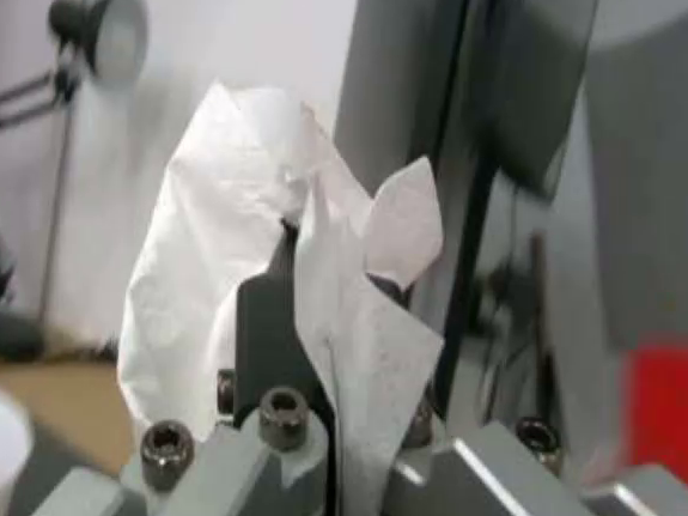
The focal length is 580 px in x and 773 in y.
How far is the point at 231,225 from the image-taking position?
131 millimetres

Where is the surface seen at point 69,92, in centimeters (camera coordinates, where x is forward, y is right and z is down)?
(85.2, -42.2, -19.2)

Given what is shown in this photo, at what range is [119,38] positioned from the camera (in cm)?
80.7

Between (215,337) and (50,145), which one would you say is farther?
(50,145)

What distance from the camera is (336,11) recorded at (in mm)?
835

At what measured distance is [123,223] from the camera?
3.313 feet

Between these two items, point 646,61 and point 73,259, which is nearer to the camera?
point 73,259

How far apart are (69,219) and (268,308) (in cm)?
108.9

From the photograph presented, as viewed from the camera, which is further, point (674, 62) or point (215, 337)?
point (674, 62)

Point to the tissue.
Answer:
(219, 228)

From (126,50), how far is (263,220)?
79.0 cm

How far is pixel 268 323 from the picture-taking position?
111 millimetres

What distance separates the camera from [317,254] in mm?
111

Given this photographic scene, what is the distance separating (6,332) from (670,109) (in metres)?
1.530

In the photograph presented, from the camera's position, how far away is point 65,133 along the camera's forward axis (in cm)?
102.6

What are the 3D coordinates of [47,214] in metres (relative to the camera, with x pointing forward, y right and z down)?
(1.029, -0.557, -0.061)

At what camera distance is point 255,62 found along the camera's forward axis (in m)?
0.893

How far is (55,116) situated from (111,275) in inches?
9.81
